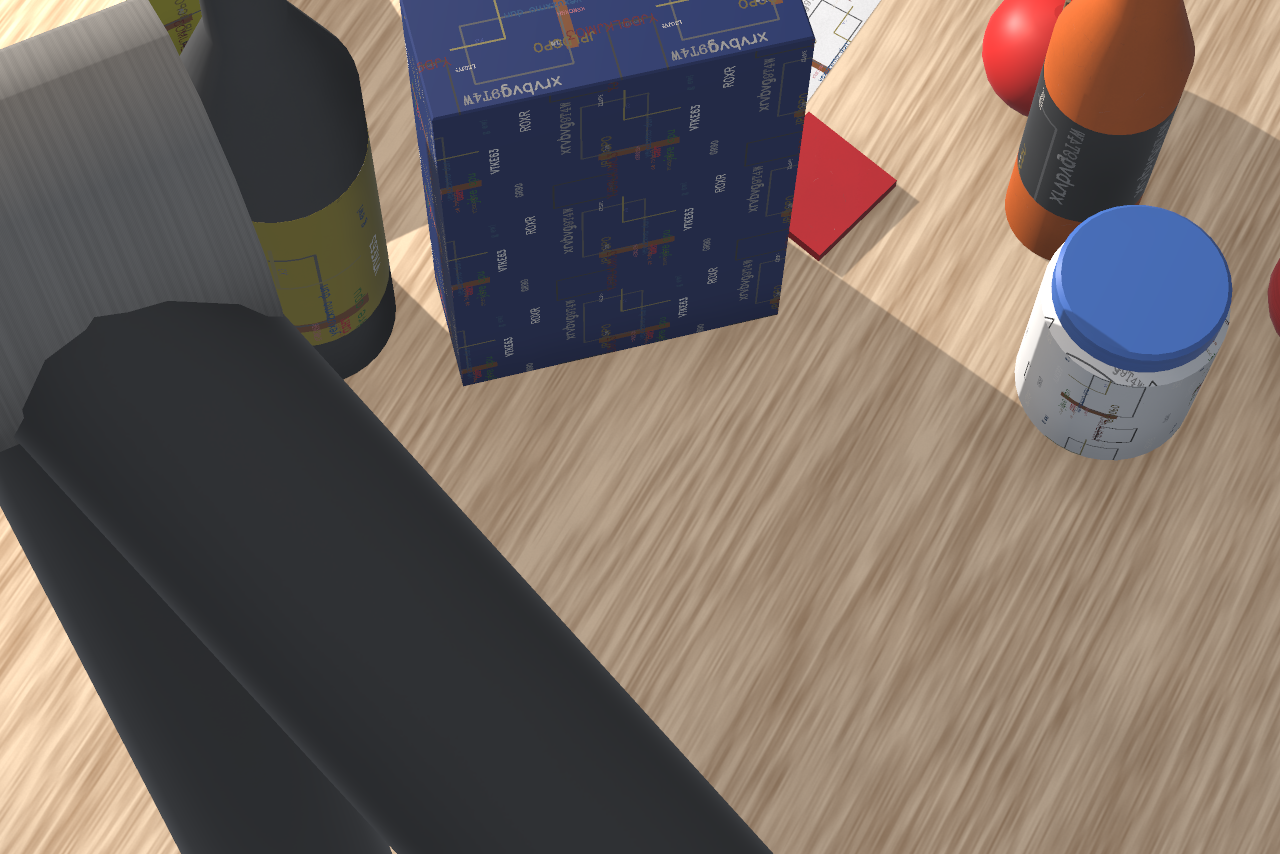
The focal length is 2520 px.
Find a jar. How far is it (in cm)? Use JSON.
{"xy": [1123, 332], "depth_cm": 104.2}
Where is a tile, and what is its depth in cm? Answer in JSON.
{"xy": [832, 188], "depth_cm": 118.0}
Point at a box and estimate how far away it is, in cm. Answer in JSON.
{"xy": [604, 168], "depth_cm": 99.7}
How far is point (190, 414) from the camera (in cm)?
46.7
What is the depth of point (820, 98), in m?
1.207
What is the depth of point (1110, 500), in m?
1.121
